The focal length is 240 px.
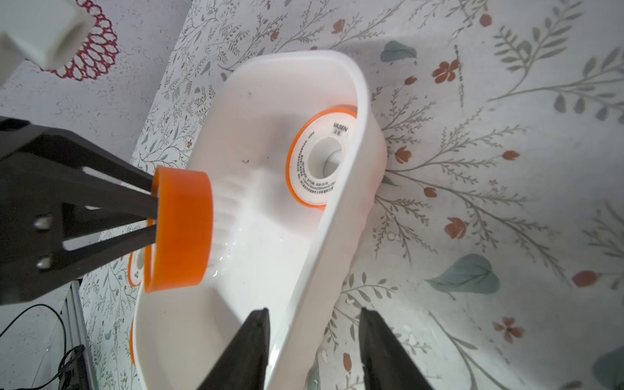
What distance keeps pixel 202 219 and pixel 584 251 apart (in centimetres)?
19.5

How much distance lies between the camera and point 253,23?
35.0 centimetres

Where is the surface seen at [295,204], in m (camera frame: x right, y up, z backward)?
(-0.014, -0.007, -0.214)

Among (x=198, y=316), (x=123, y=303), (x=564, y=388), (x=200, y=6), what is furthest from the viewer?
(x=200, y=6)

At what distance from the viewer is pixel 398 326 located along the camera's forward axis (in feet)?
0.48

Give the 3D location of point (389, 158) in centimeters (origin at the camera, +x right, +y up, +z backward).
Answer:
(5.7, 2.5, -17.4)

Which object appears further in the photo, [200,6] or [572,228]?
[200,6]

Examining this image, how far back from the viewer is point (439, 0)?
0.586 feet

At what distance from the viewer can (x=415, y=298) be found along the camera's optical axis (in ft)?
0.47

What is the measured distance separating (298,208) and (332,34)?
17.1 centimetres

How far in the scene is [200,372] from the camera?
202 mm

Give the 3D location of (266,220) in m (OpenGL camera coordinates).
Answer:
(-0.044, -0.023, -0.231)

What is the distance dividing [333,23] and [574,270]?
0.26 metres

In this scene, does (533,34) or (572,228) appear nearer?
(572,228)

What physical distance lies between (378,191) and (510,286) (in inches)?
3.40

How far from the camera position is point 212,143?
22.4cm

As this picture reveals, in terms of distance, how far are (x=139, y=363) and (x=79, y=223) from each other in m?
0.13

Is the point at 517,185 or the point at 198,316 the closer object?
the point at 517,185

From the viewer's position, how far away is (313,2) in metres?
0.27

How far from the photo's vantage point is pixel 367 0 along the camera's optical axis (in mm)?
223

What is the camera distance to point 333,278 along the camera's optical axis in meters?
0.15

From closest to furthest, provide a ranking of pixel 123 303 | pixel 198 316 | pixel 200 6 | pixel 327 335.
pixel 327 335
pixel 198 316
pixel 123 303
pixel 200 6

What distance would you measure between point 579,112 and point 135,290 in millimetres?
513
